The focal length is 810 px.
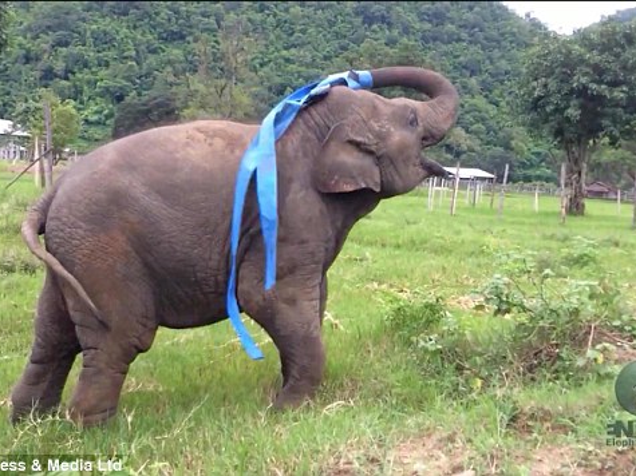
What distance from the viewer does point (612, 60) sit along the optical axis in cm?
2815

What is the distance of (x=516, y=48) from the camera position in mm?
78641

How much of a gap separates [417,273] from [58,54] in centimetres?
1680

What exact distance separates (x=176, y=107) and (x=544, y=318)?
440 cm

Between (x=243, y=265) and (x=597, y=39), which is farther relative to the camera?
(x=597, y=39)

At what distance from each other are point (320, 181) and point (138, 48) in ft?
119

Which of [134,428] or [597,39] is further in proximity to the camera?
[597,39]

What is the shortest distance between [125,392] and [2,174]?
1078 inches

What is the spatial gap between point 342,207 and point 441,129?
0.95 meters

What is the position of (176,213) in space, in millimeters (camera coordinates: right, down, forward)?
(-799, -139, 4562)

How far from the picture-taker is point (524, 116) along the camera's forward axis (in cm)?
3080

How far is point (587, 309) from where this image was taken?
17.0ft

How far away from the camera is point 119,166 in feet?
15.0

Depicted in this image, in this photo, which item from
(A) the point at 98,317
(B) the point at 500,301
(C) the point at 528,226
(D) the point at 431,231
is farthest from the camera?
(C) the point at 528,226

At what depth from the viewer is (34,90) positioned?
846 inches

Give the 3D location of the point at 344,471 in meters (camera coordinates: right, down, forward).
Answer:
(0.12, 1.03, 3.59)

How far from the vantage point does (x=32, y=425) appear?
442 cm

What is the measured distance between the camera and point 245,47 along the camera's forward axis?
51.7 meters

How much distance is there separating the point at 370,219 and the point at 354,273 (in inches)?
296

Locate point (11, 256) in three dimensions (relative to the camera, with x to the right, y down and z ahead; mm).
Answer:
(-3501, 206, 9247)

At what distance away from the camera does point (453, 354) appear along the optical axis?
18.0 ft

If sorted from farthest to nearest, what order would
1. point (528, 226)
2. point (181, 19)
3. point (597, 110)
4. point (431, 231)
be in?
1. point (181, 19)
2. point (597, 110)
3. point (528, 226)
4. point (431, 231)

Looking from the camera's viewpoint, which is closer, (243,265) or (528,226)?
(243,265)
